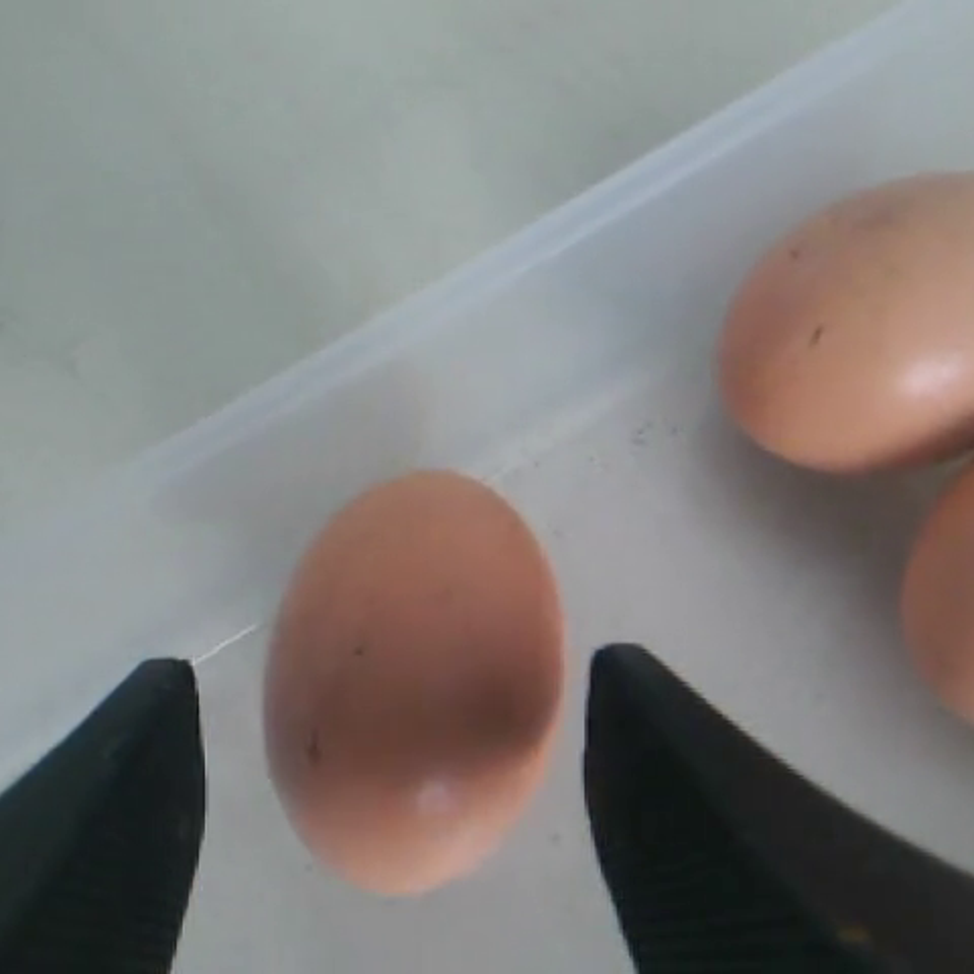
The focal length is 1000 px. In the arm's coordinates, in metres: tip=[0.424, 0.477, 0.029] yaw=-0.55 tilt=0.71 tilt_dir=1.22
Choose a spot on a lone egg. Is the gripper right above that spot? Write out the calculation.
Lone egg: pixel (410, 678)
Going straight down, the gripper lands at: (392, 728)
Error right in the picture ~ 0.003 m
Error up in the picture ~ 0.005 m
Picture right, in the arm's axes = (cos(yaw), sin(yaw)) = (cos(-0.55), sin(-0.55)) = (0.853, -0.523)
Picture up, in the arm's axes = (-sin(yaw), cos(yaw)) = (0.523, 0.853)
Move = error right * picture right + error up * picture up = 0.003 * (0.853, -0.523) + 0.005 * (0.523, 0.853) = (0.005, 0.003) m
Goal = tip + move = (0.424, 0.477) + (0.005, 0.003) = (0.429, 0.480) m
Distance to move = sqrt(0.005**2 + 0.003**2) = 0.006 m
Lined up (within 0.02 m)? 0.006 < 0.02, so yes
